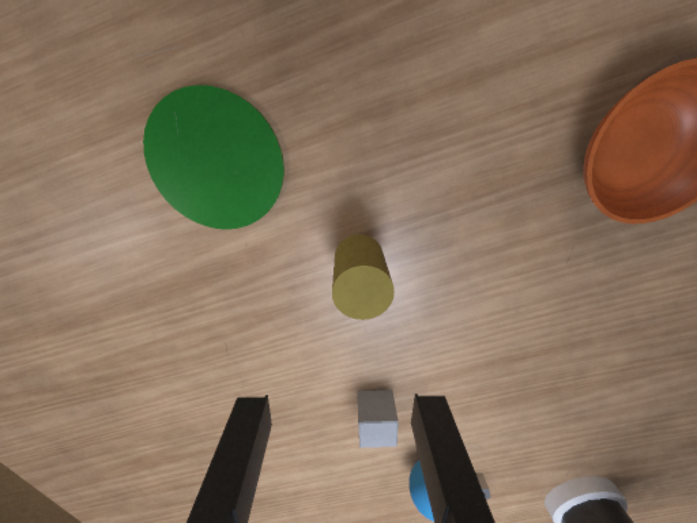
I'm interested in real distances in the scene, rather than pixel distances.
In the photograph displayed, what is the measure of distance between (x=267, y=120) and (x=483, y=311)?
230 millimetres

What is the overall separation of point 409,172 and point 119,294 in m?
0.26

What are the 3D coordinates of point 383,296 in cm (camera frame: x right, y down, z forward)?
(2.2, 2.2, 17.8)

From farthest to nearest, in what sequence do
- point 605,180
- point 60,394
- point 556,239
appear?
point 60,394
point 556,239
point 605,180

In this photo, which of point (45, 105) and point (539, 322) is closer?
point (45, 105)

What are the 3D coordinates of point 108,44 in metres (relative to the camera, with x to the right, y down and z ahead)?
(-0.143, -0.129, 0.170)

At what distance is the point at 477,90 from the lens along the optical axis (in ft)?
0.60

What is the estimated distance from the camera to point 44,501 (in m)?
1.62

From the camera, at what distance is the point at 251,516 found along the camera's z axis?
0.39 meters

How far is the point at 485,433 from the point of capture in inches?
12.62

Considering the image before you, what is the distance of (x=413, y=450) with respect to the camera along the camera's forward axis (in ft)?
1.09

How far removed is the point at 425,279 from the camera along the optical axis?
0.781ft

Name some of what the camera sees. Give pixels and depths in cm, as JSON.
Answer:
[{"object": "coaster", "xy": [214, 157], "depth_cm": 19.3}, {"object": "cylinder", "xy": [361, 278], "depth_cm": 17.3}, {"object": "block", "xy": [377, 418], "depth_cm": 26.0}, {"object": "bowl", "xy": [647, 149], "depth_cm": 19.4}]

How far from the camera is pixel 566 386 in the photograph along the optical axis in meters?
0.29

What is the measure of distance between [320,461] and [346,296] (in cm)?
26.9

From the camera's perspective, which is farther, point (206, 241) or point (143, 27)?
point (206, 241)

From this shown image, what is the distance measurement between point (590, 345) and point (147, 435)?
1.529ft

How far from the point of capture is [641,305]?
0.825ft
